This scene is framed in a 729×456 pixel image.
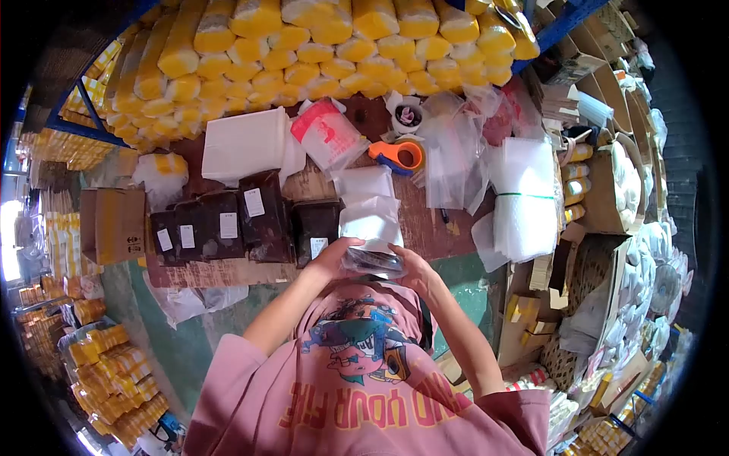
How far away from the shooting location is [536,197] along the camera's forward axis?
0.558 meters

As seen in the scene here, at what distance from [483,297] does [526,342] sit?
596 mm

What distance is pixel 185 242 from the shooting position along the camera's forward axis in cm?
56.8

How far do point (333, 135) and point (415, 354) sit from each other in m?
0.584

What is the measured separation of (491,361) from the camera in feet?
1.031

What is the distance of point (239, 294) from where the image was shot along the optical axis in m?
1.316

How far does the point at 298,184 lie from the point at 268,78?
13.07 inches

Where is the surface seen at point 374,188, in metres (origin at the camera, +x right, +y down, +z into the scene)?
(0.054, -0.102, 0.660)

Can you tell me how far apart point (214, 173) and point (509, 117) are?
960mm

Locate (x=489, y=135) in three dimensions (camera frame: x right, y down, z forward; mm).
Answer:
(432, -287, 626)

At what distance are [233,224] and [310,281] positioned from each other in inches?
11.92

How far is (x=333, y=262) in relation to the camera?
0.467m

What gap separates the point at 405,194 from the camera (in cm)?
70.5

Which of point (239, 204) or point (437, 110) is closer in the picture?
point (239, 204)

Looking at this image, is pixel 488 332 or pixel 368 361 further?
pixel 488 332

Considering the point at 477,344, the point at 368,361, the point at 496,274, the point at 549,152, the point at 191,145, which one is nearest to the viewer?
the point at 368,361

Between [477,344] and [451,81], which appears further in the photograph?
[451,81]

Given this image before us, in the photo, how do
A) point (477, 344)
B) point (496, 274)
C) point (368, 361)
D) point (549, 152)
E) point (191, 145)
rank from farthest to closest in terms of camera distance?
point (496, 274), point (191, 145), point (549, 152), point (477, 344), point (368, 361)

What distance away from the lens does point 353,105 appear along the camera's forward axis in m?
0.689

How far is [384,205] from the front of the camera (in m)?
0.646

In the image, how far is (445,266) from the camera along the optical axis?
138.7cm

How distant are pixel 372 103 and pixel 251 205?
490 millimetres

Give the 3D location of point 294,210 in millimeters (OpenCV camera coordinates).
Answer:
(-179, -43, 680)
